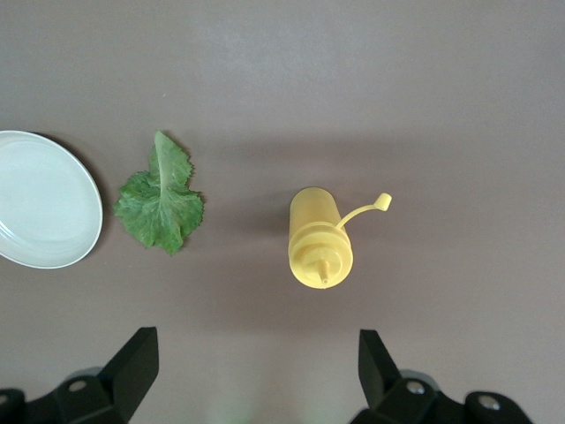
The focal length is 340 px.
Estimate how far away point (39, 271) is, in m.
0.531
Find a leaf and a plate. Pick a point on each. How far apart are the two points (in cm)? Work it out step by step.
Leaf: at (157, 209), depth: about 47.4 cm
Plate: at (49, 196), depth: about 48.5 cm
Offset across the image: about 16.1 cm
Depth offset = 48.5 - 47.4 = 1.1 cm
Distance = sqrt(offset across the image^2 + depth offset^2) = sqrt(16.1^2 + 1.1^2) = 16.1 cm
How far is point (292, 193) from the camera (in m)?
0.479
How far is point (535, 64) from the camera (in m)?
0.416
